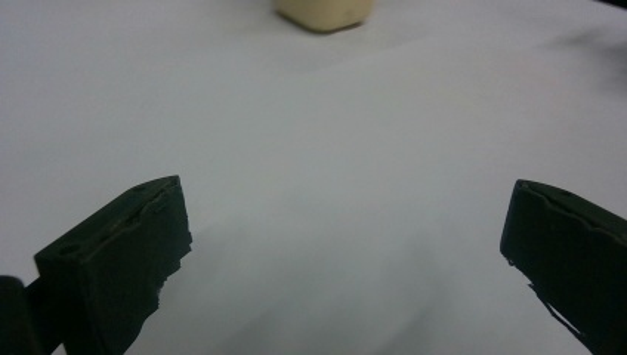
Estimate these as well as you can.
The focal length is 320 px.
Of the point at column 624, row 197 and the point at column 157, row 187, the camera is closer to the point at column 157, row 187.
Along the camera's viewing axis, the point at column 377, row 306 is 13.2 cm out.
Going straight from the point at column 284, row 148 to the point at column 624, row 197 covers 20.7 cm.
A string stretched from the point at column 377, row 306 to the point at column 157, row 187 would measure 9.8 cm.
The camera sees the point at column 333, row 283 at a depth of 13.7 cm.
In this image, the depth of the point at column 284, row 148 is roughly 19.0 cm.
